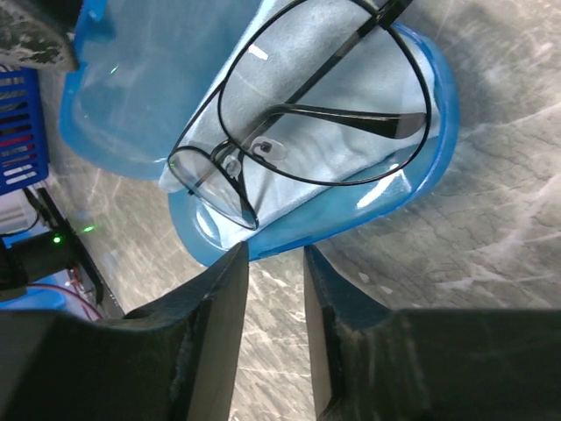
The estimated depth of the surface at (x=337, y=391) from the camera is 62 mm.
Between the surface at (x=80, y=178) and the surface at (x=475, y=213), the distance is 405 mm.
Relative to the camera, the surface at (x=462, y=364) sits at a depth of 30 mm.
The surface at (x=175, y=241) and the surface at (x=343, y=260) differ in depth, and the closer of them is the surface at (x=343, y=260).
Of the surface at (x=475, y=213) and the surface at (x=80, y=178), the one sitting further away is the surface at (x=80, y=178).
